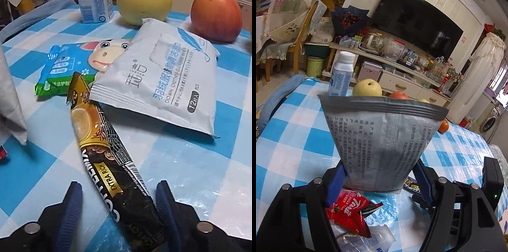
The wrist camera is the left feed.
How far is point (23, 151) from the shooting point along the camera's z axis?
6.07 inches

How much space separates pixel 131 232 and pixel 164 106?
0.087 meters

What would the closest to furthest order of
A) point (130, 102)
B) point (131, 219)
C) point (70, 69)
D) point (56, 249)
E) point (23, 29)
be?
point (56, 249) → point (131, 219) → point (130, 102) → point (70, 69) → point (23, 29)

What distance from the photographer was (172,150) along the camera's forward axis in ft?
0.479

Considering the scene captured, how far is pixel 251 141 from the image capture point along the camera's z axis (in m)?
0.145

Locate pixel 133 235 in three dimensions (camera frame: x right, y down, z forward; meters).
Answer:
(0.004, 0.056, 0.098)

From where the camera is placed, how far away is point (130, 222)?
0.101m

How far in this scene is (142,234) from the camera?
9.6 cm

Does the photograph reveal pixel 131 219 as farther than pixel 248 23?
No

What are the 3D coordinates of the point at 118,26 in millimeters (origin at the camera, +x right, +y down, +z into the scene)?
(-11, -152, 298)

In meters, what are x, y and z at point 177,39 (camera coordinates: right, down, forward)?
(0.049, -0.081, 0.183)

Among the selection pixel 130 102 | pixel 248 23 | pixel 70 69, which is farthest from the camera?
pixel 248 23

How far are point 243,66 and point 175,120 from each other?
0.138 m

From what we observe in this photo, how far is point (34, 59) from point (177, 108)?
7.98 inches

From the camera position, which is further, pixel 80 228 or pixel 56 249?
pixel 80 228

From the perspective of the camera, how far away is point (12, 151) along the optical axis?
0.155 m

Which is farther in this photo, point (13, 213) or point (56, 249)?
point (13, 213)

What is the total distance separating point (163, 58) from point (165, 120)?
2.23 inches

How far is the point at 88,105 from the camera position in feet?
0.510

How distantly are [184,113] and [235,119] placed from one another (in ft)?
0.171

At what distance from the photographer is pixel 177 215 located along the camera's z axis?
0.087 m

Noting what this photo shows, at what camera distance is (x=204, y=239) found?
0.223 feet

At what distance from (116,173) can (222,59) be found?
0.615 feet
